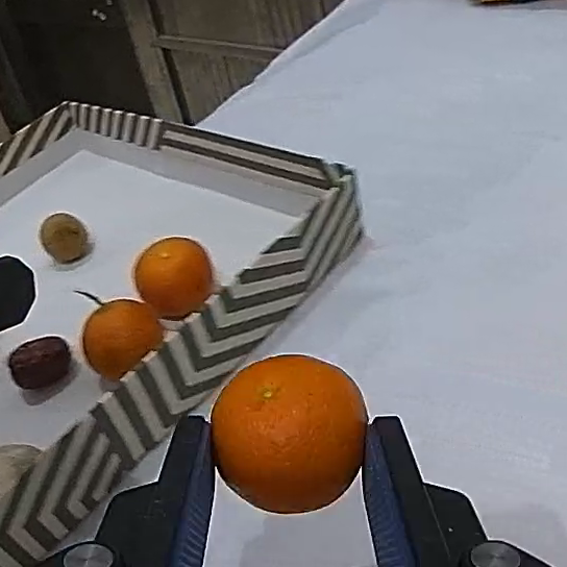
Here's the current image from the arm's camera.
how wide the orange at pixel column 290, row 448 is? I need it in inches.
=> 1.1 in
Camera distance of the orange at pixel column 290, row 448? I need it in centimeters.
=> 11.2 cm
